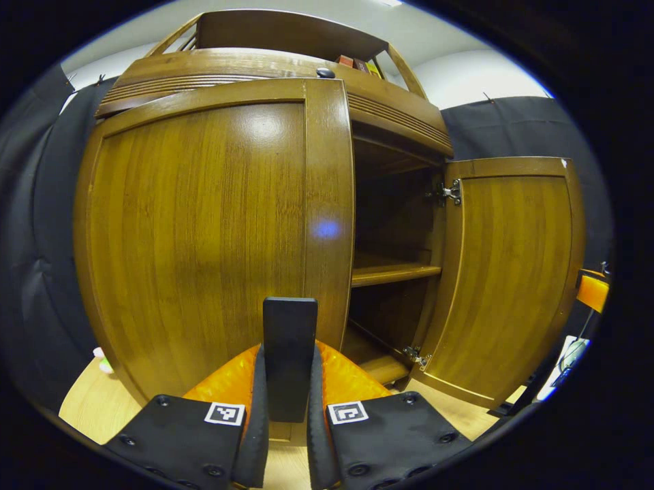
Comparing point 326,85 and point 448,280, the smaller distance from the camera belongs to point 326,85.
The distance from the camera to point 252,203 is 0.175m.
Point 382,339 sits 0.516m from the camera.
